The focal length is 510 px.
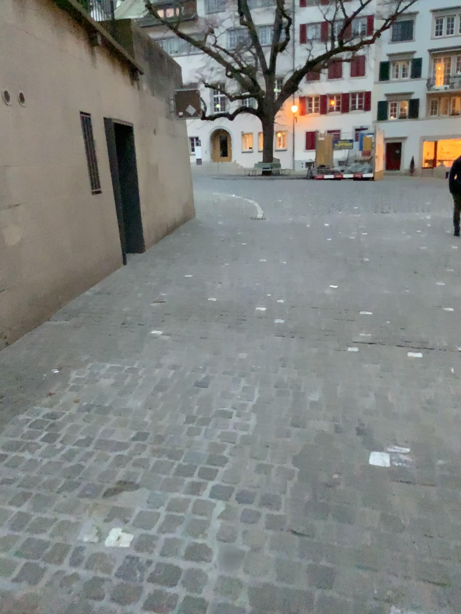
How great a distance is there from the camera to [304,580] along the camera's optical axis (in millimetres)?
1665

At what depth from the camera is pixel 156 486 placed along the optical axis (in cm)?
214

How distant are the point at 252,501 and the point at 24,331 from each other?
2.73 m

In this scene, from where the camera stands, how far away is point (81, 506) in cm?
201

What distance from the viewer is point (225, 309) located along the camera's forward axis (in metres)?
4.70

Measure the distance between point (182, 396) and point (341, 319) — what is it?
1.94 metres

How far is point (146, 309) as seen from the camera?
473 cm

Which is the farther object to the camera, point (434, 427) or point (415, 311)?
point (415, 311)

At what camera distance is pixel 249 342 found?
12.6 feet

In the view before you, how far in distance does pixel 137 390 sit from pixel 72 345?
3.34 feet

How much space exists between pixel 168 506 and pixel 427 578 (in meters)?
0.97

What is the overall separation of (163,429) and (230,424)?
0.35 metres

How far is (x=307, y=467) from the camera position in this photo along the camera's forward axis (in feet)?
7.50

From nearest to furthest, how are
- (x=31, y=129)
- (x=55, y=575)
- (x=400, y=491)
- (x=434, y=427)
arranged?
(x=55, y=575) < (x=400, y=491) < (x=434, y=427) < (x=31, y=129)

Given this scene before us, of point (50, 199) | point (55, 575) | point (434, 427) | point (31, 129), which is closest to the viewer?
point (55, 575)

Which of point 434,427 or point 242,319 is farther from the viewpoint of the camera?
point 242,319

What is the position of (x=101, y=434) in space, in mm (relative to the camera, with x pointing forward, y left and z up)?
(2557, 649, -676)

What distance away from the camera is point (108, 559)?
175 centimetres

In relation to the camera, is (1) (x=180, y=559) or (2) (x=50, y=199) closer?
(1) (x=180, y=559)

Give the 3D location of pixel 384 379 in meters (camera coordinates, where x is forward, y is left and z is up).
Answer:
(3.21, -0.98, -0.50)

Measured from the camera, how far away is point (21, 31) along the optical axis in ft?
14.3

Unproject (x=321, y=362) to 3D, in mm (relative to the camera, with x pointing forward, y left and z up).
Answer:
(3479, -633, -426)

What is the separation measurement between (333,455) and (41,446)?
140 centimetres
